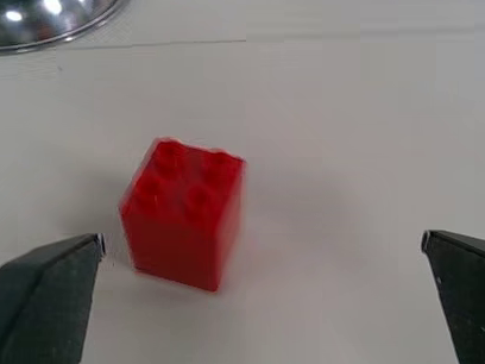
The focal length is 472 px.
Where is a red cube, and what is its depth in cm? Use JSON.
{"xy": [182, 214], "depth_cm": 14.6}
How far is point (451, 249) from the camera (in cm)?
9.2
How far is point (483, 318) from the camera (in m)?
0.080
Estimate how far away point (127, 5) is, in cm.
28.3
